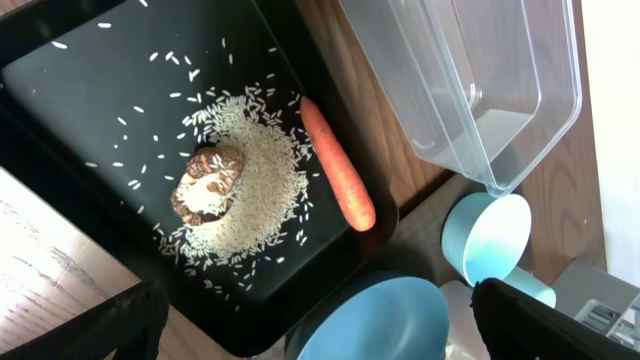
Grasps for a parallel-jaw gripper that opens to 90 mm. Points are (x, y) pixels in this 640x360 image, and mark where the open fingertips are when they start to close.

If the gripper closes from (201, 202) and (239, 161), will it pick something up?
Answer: No

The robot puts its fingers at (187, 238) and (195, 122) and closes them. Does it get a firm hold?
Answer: Yes

